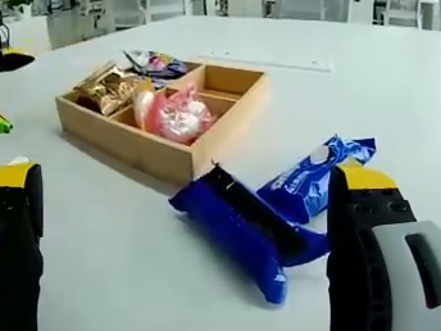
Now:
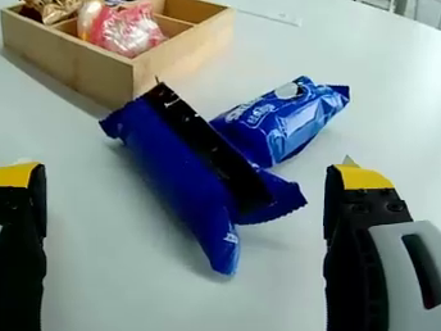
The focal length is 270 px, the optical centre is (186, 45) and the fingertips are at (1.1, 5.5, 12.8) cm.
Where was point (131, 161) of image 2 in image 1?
[197, 228]
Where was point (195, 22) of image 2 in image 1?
[237, 95]
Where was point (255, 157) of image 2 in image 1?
[295, 216]
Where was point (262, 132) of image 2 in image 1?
[300, 196]
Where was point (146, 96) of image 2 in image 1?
[206, 178]
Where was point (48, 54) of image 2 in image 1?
[110, 141]
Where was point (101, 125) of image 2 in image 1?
[170, 202]
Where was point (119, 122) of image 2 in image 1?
[185, 198]
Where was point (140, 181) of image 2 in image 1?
[205, 242]
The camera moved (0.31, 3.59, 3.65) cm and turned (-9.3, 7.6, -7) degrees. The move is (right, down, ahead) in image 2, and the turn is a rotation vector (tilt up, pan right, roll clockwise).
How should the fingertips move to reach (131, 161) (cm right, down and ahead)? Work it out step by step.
Same point in image 1: (197, 228)
Lens distortion: too large to triangulate
Estimated depth ≈ 15.1 cm
Right of the camera ≈ -3.3 cm
Down from the camera ≈ 7.0 cm
Offset = (right, down, depth) − fingertips = (-3.3, 7.0, 15.1) − (1.1, 5.5, 12.8) = (-4.4, 1.5, 2.3) cm
Would the fingertips close on that exact spot? no
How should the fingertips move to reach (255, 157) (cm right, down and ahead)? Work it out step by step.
Same point in image 1: (295, 216)
Lens distortion: too large to triangulate
Estimated depth ≈ 13.3 cm
Right of the camera ≈ 3.7 cm
Down from the camera ≈ 6.0 cm
Offset = (right, down, depth) − fingertips = (3.7, 6.0, 13.3) − (1.1, 5.5, 12.8) = (2.6, 0.5, 0.5) cm
Would the fingertips close on that exact spot? maybe
